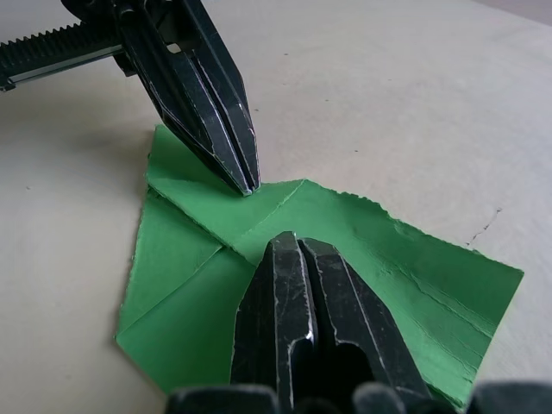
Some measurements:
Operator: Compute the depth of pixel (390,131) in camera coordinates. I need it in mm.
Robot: 157
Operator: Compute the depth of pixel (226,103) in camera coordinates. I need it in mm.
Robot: 119
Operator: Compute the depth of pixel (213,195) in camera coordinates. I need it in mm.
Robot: 126
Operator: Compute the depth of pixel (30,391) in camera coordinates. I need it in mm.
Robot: 83
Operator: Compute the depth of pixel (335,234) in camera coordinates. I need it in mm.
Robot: 117
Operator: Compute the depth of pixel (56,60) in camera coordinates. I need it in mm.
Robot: 112
